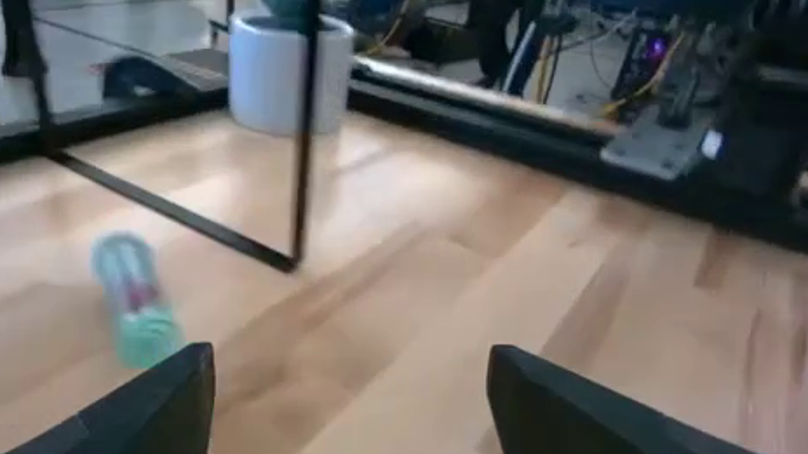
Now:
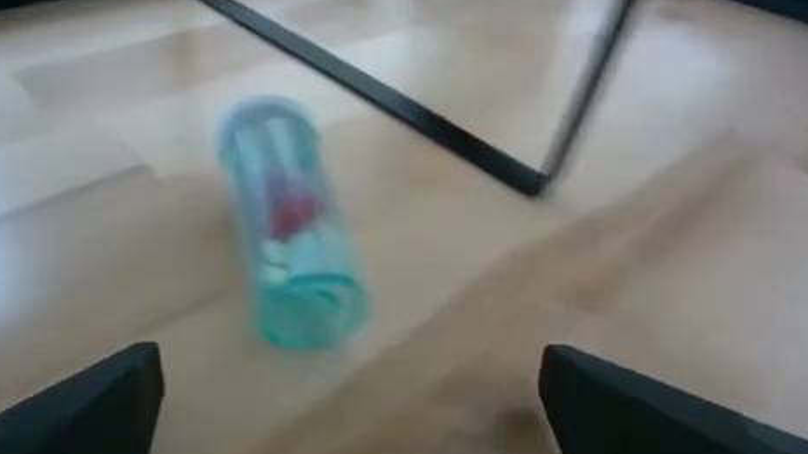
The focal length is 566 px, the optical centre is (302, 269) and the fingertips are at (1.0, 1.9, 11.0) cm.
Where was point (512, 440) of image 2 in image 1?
[267, 392]
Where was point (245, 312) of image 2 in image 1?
[114, 353]
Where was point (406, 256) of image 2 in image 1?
[208, 312]
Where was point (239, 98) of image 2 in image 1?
[100, 234]
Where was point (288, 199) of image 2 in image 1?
[135, 287]
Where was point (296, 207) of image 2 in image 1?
[140, 292]
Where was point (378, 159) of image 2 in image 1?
[192, 261]
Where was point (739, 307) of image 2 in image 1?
[396, 315]
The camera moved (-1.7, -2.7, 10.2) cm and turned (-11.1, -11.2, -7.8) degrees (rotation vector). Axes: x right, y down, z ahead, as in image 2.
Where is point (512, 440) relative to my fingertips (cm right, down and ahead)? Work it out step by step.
Match in image 1: (267, 392)
Lens distortion: small
With the camera's turn undone = (267, 392) rotated by (11.1, 11.2, 7.8) degrees = (369, 283)
Disparity in y = 283 - 440 = -157 px
Pixels from centre = 283 - 269 = 14 px
Depth = (focal length * move down - pixels from centre * move ahead) / disparity = (566 * (-2.7) - 14 * 10.2) / (-157) = (-1528.2 - 142.8) / (-157) = -1671 / (-157) = 10.6 cm
Right of the camera = (x - centre x) * depth / focal length = (512 - 302) * 10.6 / 566 = 3.9 cm
Down from the camera = (y - centre y) * depth / focal length = (440 - 269) * 10.6 / 566 = 3.2 cm
Offset = (right, down, depth) - fingertips = (3.9, 3.2, 10.6) - (1.0, 1.9, 11.0) = (2.9, 1.3, -0.4) cm
Between the fingers? maybe
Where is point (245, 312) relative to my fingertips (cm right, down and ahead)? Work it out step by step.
Match in image 1: (114, 353)
Lens distortion: small
With the camera's turn undone = (114, 353) rotated by (11.1, 11.2, 7.8) degrees = (230, 224)
Disparity in y = 224 - 312 = -88 px
Pixels from centre = 224 - 269 = -45 px
Depth = (focal length * move down - pixels from centre * move ahead) / disparity = (566 * (-2.7) - (-45) * 10.2) / (-88) = (-1528.2 - (-459)) / (-88) = -1069.2 / (-88) = 12.2 cm
Right of the camera = (x - centre x) * depth / focal length = (245 - 302) * 12.2 / 566 = -1.2 cm
Down from the camera = (y - centre y) * depth / focal length = (312 - 269) * 12.2 / 566 = 0.9 cm
Offset = (right, down, depth) - fingertips = (-1.2, 0.9, 12.2) - (1.0, 1.9, 11.0) = (-2.2, -1.0, 1.2) cm
Between the fingers? no
